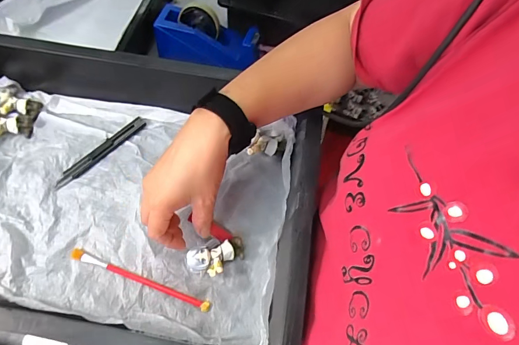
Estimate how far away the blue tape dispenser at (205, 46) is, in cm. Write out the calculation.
Edges: (153, 29), (258, 46)
Real size across the line of sight: about 18.4 cm
Apparent size = sqrt((258 - 153)^2 + (46 - 29)^2) = 106 px
Focal length: about 350 px
Distance = focal length * real size / apparent size = 350 * 18.4 / 106 = 60.8 cm
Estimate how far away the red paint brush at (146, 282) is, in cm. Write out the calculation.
Edges: (71, 251), (210, 308)
Real size across the line of sight: about 16.2 cm
Apparent size = sqrt((210 - 71)^2 + (308 - 251)^2) = 150 px
Distance = focal length * real size / apparent size = 350 * 16.2 / 150 = 37.8 cm
